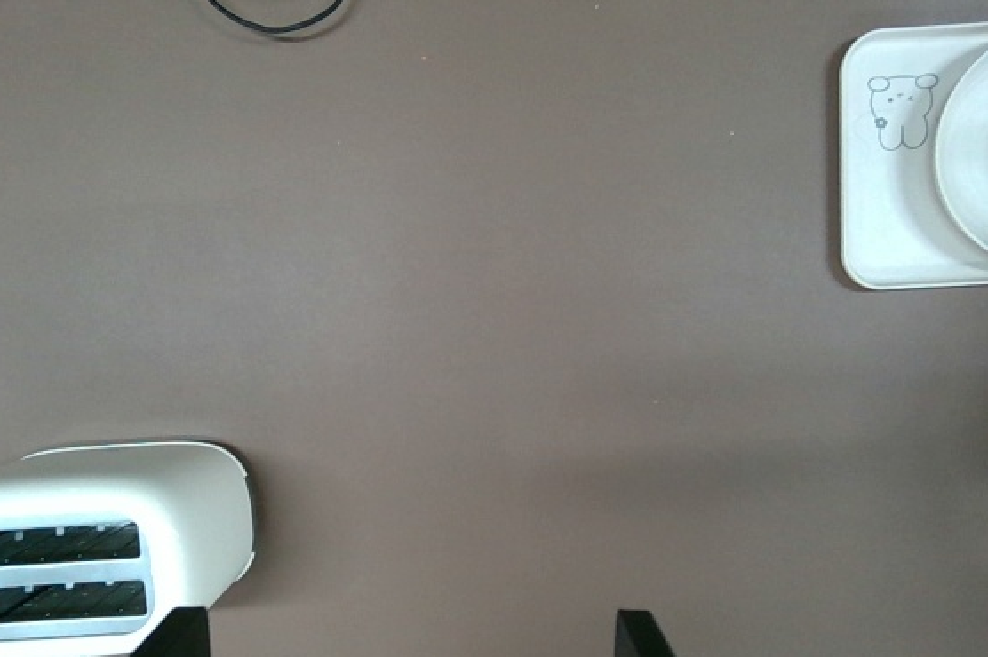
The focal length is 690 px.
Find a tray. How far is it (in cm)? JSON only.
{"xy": [901, 242], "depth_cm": 60.5}
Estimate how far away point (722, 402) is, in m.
0.625
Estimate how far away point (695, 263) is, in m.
0.614
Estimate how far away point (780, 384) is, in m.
0.622
